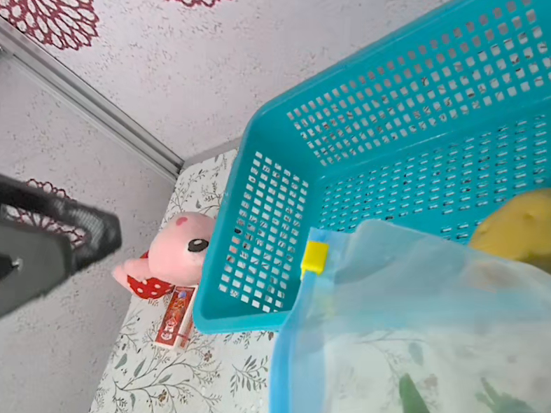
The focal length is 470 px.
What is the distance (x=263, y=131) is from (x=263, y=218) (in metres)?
0.094

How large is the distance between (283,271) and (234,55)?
325 mm

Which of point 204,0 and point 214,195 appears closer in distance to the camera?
point 204,0

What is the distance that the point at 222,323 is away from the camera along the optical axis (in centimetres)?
40.5

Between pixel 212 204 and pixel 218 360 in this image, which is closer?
pixel 218 360

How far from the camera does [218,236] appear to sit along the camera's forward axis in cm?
49.4

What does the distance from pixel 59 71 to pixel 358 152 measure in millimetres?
566

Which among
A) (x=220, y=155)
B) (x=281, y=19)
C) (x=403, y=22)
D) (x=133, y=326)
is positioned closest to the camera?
(x=403, y=22)

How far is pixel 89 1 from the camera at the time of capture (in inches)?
27.46

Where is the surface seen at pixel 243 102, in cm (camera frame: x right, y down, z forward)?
(-5.2, -14.9, 77.2)

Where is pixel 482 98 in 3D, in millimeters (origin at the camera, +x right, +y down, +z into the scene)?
(188, -89, 446)

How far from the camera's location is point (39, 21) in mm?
758

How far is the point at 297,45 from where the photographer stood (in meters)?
0.655

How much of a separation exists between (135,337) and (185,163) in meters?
0.346

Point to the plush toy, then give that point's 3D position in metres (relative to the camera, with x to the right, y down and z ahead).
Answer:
(175,248), at (-0.128, 0.052, 0.596)

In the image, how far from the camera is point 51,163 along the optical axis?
82.1 centimetres

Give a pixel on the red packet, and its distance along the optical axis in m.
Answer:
(175, 316), 0.639 m

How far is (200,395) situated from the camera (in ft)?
1.792

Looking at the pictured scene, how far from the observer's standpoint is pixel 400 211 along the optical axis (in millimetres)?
477
